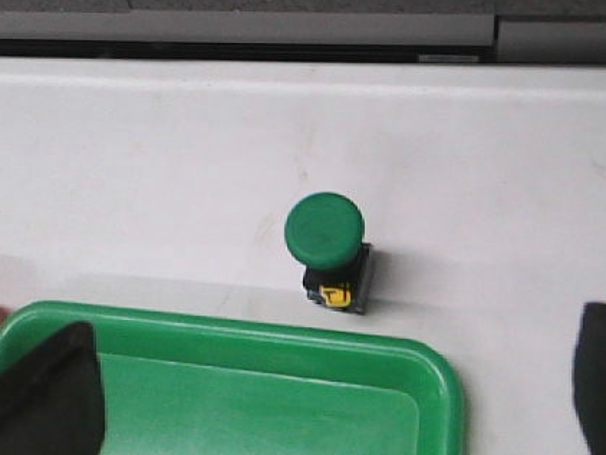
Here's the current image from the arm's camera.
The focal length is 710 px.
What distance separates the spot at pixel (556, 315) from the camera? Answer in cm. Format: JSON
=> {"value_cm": 37.2}
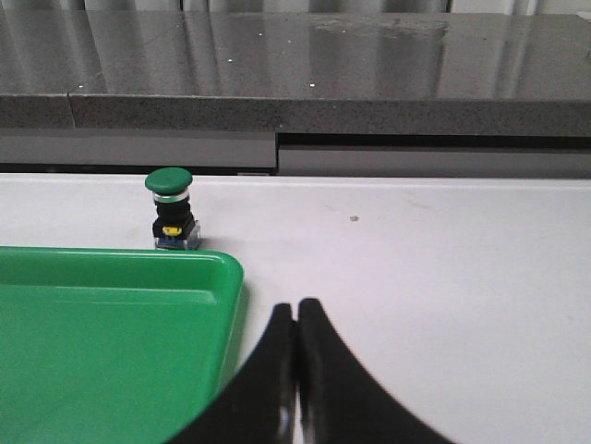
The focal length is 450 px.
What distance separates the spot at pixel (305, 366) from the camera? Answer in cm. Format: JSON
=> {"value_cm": 8.6}
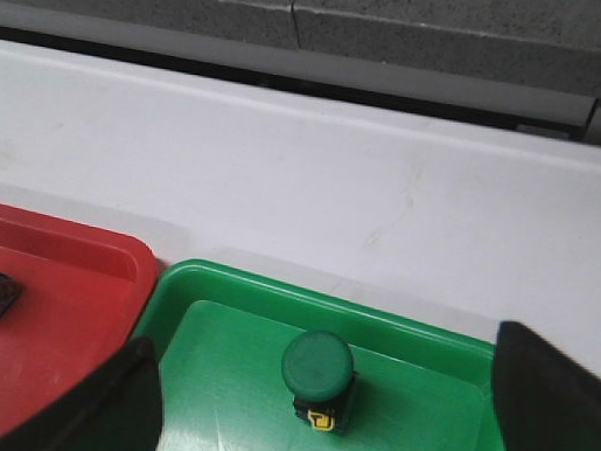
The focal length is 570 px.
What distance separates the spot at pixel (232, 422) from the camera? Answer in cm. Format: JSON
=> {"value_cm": 37.0}
